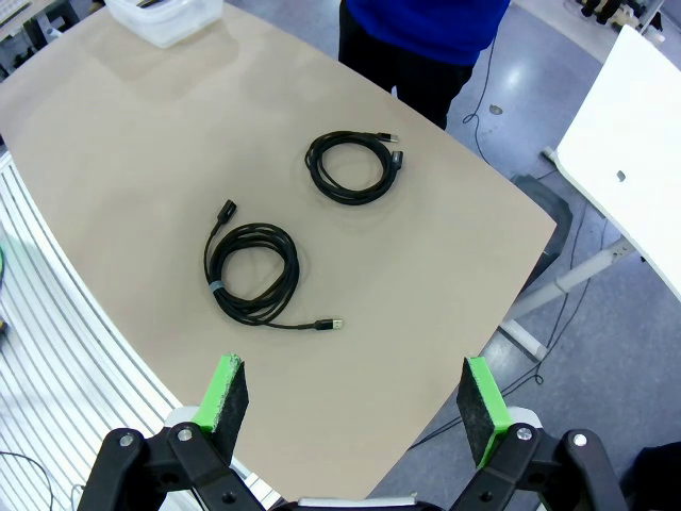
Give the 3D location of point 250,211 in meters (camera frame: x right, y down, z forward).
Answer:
(-0.132, -0.076, 0.553)

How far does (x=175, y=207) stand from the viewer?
1.786ft

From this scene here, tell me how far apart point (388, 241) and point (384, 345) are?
5.93 inches

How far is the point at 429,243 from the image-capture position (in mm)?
561

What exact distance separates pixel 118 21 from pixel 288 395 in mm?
938

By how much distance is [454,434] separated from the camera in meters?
1.33

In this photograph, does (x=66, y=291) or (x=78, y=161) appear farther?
(x=66, y=291)

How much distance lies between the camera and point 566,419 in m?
1.33

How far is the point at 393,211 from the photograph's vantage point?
1.884 feet

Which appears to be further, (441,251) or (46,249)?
(46,249)

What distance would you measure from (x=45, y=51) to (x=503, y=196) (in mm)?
1123

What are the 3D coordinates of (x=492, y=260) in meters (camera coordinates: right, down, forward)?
(0.229, -0.005, 0.562)

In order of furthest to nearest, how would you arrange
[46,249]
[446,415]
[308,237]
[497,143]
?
[497,143] → [446,415] → [46,249] → [308,237]

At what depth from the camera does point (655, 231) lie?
0.65 metres

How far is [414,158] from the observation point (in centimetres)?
61.5

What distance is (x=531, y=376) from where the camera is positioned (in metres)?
1.40

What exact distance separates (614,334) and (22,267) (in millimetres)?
2163

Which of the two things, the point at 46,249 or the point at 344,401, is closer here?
the point at 344,401

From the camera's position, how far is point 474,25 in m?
0.63

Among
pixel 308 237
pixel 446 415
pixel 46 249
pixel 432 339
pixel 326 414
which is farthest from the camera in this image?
pixel 446 415

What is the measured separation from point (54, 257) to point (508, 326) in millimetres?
1490

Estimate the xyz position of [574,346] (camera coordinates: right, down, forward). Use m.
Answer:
(1.011, 0.361, 1.454)

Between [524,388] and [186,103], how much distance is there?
4.856ft
